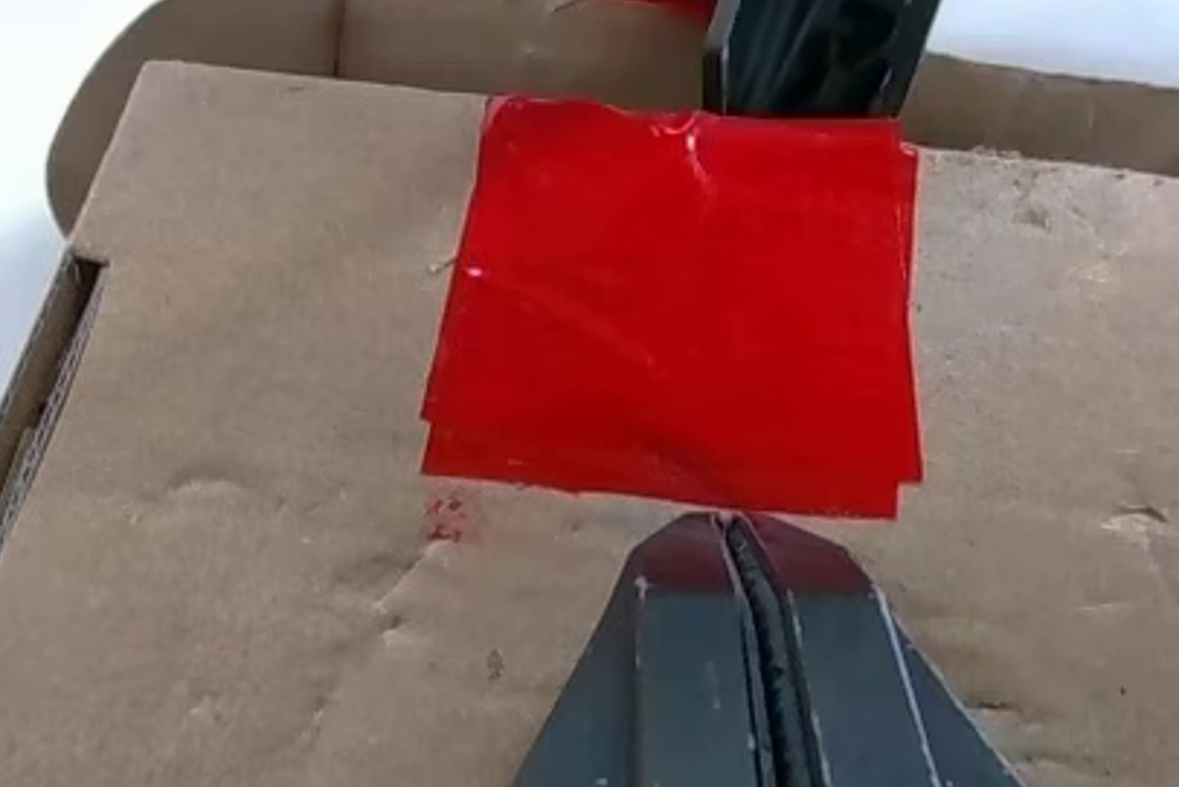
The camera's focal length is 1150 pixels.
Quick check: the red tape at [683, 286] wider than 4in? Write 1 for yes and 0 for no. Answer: 0
